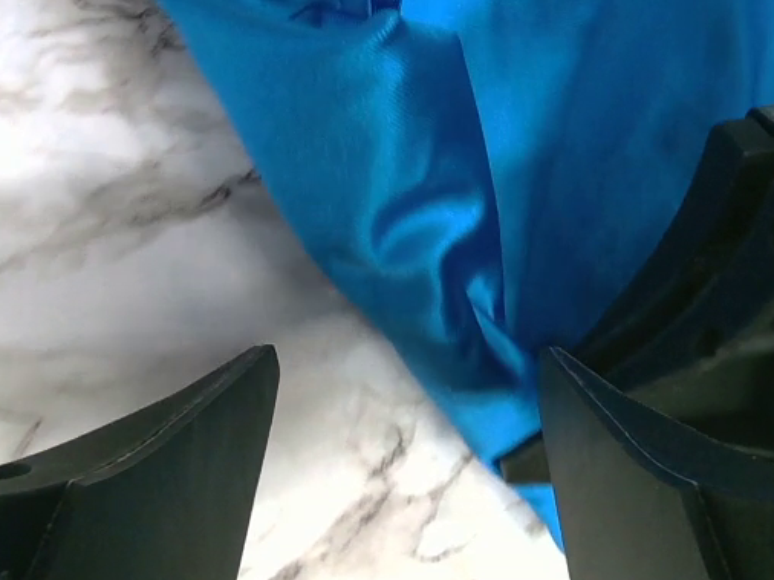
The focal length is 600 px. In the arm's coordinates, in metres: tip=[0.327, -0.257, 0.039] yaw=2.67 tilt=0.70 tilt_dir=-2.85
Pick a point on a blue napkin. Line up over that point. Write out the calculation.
Blue napkin: pixel (473, 101)
Where the gripper would land: (367, 327)
Gap right in the image ≈ 0.032 m
Gap up in the image ≈ 0.059 m
Image right, in the arm's axes = (cos(yaw), sin(yaw)) = (cos(2.67), sin(2.67)) = (-0.891, 0.454)
Image up, in the arm's axes = (-sin(yaw), cos(yaw)) = (-0.454, -0.891)
Move = gap right × image right + gap up × image up = 0.032 × (-0.891, 0.454) + 0.059 × (-0.454, -0.891) = (-0.055, -0.038) m
Target = tip + move = (0.327, -0.257) + (-0.055, -0.038) = (0.272, -0.295) m
Length of the move = √((-0.055)² + (-0.038)²) = 0.067 m
Lined up already (within 0.02 m)? 0.067 ≥ 0.02, so no
